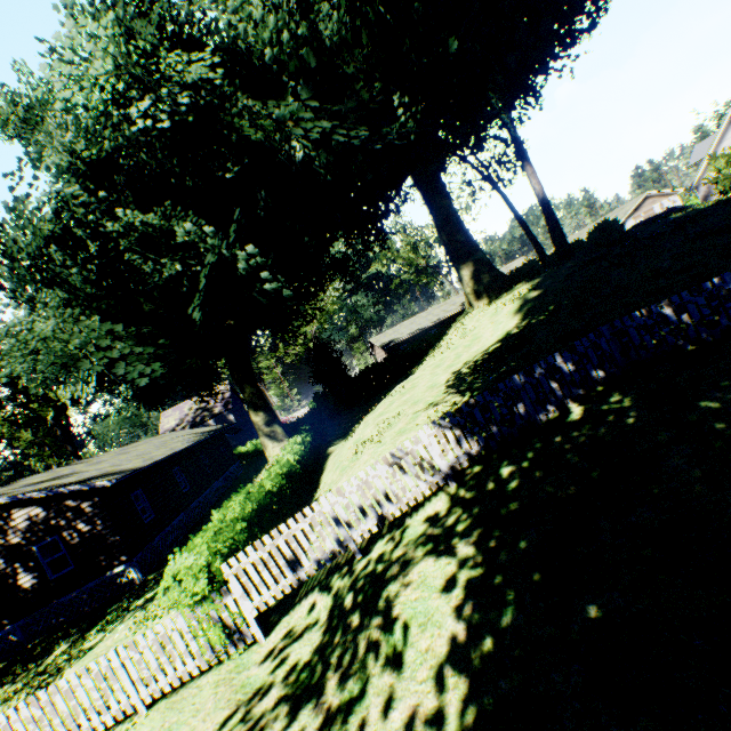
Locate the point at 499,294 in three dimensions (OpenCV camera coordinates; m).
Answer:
(8.13, -4.32, 22.14)

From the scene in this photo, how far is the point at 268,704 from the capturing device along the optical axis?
5789 mm

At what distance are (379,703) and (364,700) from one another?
0.26 m

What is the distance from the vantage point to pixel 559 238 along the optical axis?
22000 mm

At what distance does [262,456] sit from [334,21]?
36007 mm

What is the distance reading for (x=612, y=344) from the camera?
855cm

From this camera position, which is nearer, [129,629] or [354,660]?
[354,660]

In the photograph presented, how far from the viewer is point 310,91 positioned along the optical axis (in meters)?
16.7

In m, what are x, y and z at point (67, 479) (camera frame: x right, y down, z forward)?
(-13.83, 5.28, 16.98)

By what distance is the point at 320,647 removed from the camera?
642 cm

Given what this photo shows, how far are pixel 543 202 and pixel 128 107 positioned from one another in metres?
21.1

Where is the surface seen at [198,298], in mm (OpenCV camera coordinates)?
(-6835, -2729, 14930)

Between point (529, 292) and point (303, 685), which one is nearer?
point (303, 685)

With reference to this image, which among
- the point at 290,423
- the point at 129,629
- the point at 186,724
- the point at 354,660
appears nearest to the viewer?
the point at 354,660

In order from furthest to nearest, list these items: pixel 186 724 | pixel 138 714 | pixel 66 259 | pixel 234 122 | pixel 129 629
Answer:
pixel 234 122 → pixel 66 259 → pixel 129 629 → pixel 138 714 → pixel 186 724

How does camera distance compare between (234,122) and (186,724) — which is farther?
(234,122)

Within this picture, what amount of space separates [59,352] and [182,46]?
16358mm

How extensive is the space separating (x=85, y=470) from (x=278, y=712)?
19.0 meters

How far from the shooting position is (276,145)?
57.4 feet

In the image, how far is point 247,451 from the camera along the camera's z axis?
131ft

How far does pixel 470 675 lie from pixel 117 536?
16856 millimetres

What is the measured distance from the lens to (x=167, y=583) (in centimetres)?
734

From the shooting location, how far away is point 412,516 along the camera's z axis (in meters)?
8.09
